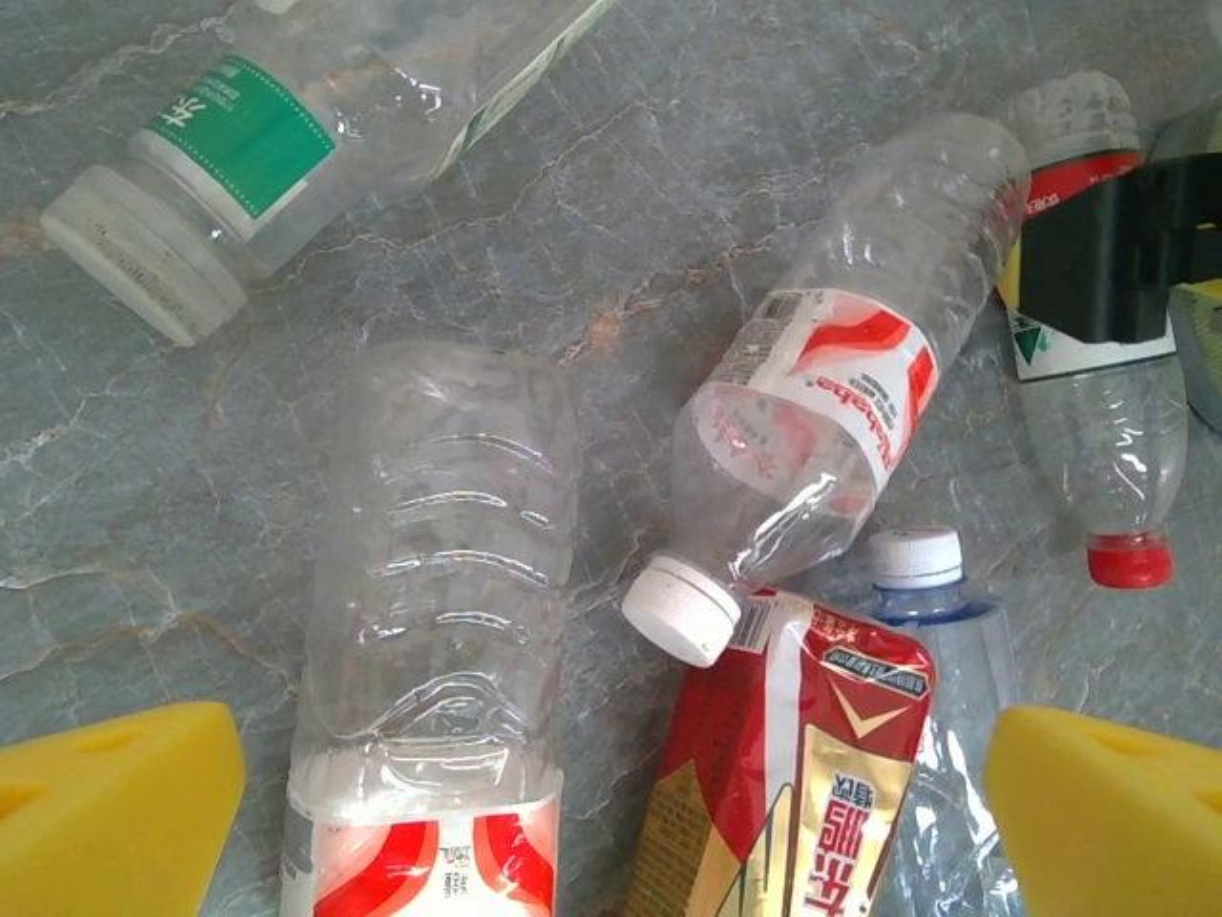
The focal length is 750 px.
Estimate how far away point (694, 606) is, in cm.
21.2
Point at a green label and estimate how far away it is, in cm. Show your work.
Location: (243, 128)
Opposite edges: (193, 85), (293, 185)
Apparent size = √((293 - 193)² + (185 - 85)²) = 141 px
Actual size ≈ 3.0 cm
Depth = focal length × actual size / apparent size = 750 × 3.0 / 141 = 16.0 cm
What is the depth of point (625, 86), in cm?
27.0
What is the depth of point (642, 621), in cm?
21.6
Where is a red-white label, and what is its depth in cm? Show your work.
Location: (485, 864)
Opposite edges: (285, 855), (554, 855)
Apparent size = 554 - 285 = 269 px
Actual size ≈ 6.0 cm
Depth = focal length × actual size / apparent size = 750 × 6.0 / 269 = 16.7 cm
